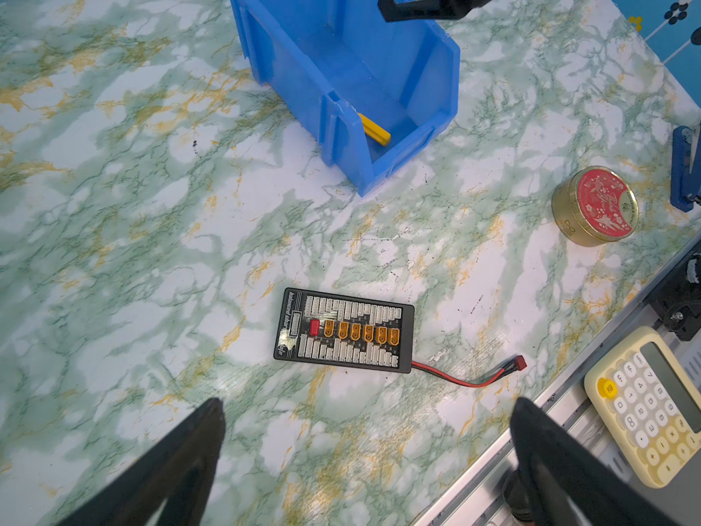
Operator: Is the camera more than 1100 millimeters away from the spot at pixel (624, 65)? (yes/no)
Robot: No
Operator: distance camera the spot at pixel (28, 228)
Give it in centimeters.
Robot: 31 centimeters
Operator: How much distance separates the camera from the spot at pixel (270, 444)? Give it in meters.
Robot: 0.30 meters
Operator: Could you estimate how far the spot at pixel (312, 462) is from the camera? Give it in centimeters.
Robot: 31 centimeters
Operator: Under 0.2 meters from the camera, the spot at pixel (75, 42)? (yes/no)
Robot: No
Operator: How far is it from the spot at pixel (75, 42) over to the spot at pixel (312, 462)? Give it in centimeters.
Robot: 52 centimeters
